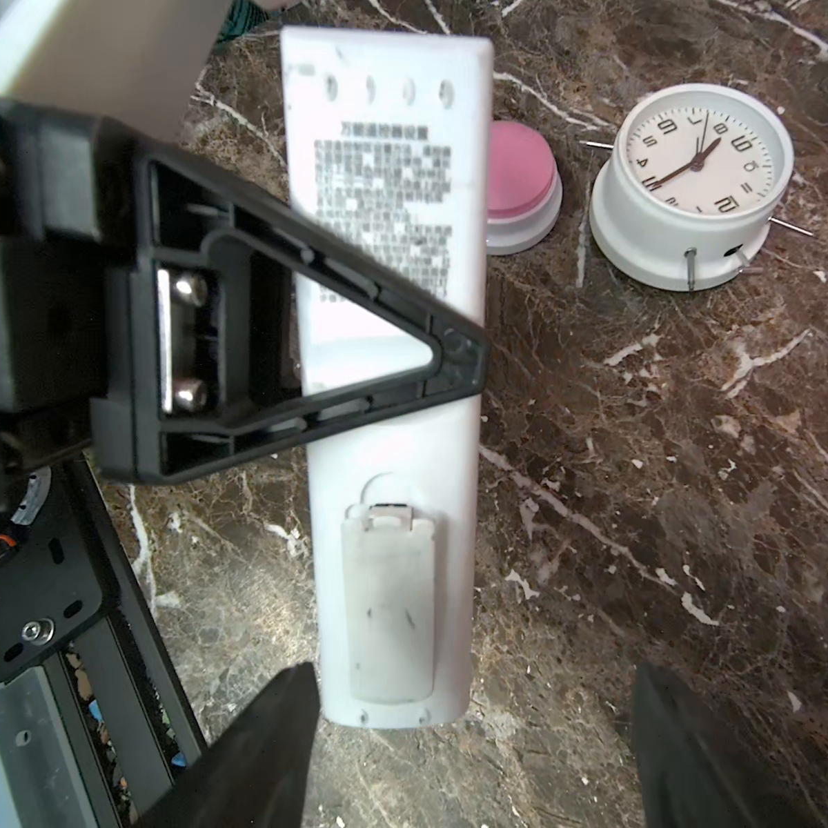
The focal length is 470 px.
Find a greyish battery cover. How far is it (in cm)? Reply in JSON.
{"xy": [388, 610], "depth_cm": 13.1}
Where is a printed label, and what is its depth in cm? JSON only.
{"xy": [379, 185], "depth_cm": 10.9}
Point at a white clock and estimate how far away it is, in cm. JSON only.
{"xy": [699, 162], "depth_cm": 27.9}
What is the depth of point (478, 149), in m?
0.110
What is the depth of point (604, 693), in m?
0.240
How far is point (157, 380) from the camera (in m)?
0.096
